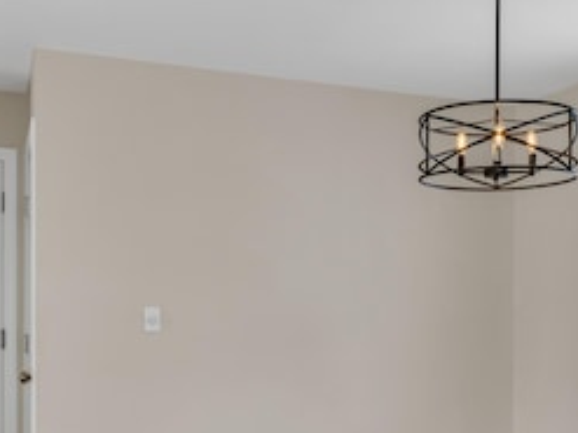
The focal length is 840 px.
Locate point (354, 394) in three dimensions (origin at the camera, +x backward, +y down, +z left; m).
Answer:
(-4.43, 0.96, -0.36)

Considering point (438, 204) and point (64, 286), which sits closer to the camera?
point (64, 286)

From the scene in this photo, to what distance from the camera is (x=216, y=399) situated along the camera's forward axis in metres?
4.17

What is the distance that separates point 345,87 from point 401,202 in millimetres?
685

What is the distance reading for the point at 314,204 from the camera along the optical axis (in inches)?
176

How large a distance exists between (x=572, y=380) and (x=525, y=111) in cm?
156

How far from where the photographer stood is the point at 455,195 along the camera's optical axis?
476cm

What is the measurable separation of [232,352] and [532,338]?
1715 mm

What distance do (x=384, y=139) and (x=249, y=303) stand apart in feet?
3.89

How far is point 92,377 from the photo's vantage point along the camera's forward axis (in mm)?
3986

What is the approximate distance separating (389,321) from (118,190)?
1.58 m

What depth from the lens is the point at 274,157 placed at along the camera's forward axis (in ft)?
14.5

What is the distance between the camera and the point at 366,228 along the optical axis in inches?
180

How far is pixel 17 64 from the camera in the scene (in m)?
4.34

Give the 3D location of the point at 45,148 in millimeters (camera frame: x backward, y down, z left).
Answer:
(-4040, -297, 1110)

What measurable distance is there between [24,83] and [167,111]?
93cm

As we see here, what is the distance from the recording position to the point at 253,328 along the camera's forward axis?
14.0 ft

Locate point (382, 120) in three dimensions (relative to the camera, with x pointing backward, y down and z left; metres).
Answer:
(-4.66, -0.52, -0.52)

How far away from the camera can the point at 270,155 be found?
4.41 metres
